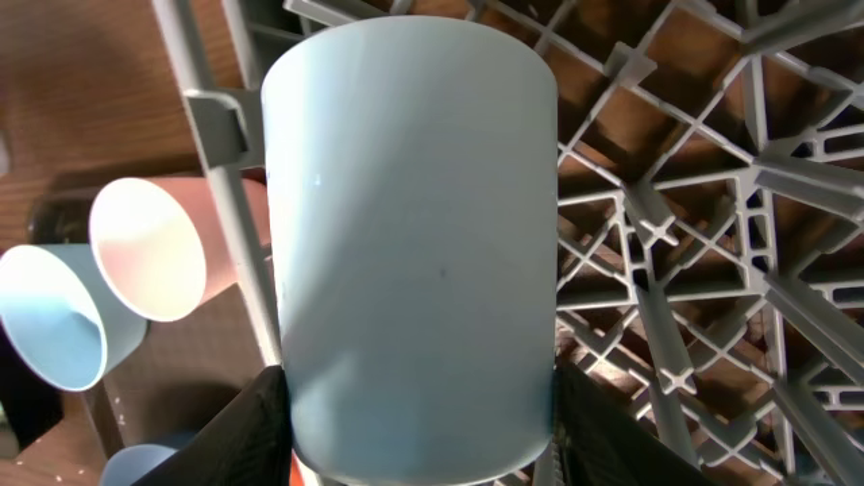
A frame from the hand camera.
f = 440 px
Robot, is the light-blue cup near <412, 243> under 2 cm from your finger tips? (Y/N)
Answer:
N
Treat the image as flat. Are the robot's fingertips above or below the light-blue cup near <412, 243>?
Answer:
below
